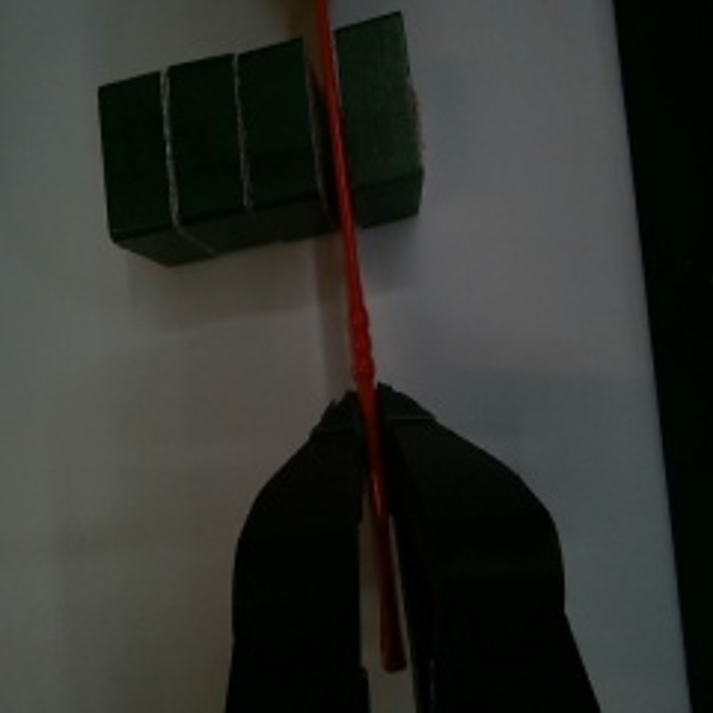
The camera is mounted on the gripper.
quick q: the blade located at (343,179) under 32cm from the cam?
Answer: Yes
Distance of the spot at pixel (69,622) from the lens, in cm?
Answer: 17.5cm or so.
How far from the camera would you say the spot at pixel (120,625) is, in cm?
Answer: Around 17.3cm.
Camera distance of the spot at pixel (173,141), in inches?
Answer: About 5.1in from the camera.
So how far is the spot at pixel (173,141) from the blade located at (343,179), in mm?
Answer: My estimate is 49mm.
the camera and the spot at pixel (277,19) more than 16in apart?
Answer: No
